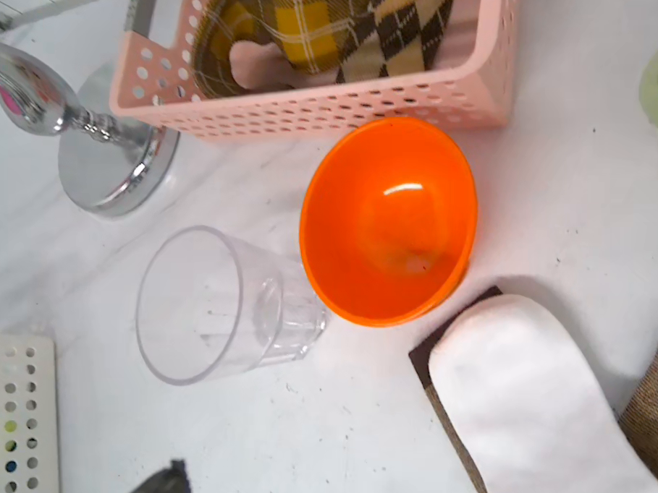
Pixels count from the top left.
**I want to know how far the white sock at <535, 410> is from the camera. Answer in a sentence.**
The white sock at <535, 410> is at a depth of 248 millimeters.

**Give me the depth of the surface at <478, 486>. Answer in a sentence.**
The distance from the camera to the surface at <478, 486> is 266 millimeters.

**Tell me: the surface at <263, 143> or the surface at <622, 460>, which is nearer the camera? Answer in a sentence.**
Of the surface at <622, 460> and the surface at <263, 143>, the one nearer the lens is the surface at <622, 460>.

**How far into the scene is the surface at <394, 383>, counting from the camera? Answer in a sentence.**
The image puts the surface at <394, 383> at a depth of 311 millimeters.

